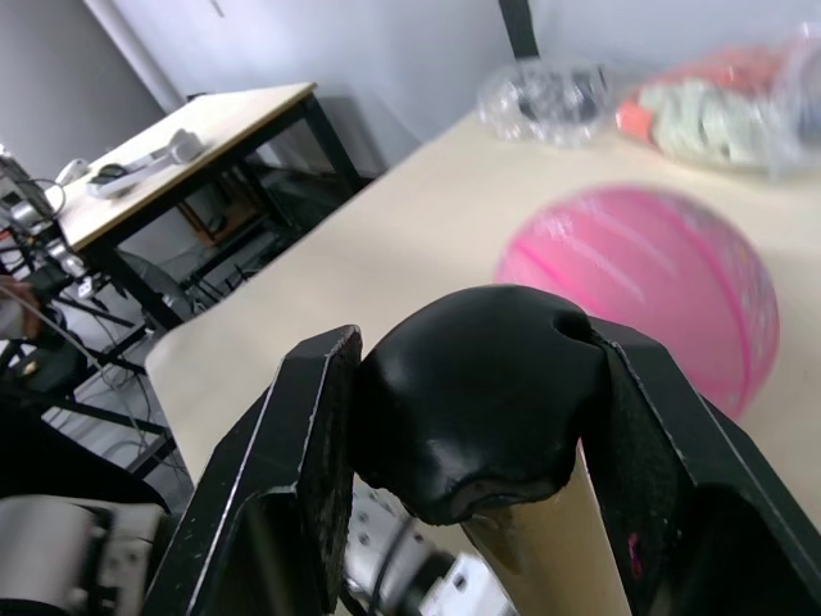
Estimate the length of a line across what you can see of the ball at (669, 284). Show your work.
Actual span ≈ 15.4 cm
Endpoints: (543, 210), (776, 346)
Apparent span = √((776 - 543)² + (346 - 210)²) = 270 px
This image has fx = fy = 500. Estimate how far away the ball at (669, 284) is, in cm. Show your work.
Depth = focal length · actual span / apparent span = 500 · 15.4 / 270 = 28.5 cm
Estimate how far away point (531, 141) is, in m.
0.747
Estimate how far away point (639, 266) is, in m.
0.266
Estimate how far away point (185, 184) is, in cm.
134.0
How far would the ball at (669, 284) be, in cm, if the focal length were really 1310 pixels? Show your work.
Depth = focal length · actual span / apparent span = 1310 · 15.4 / 270 = 74.7 cm
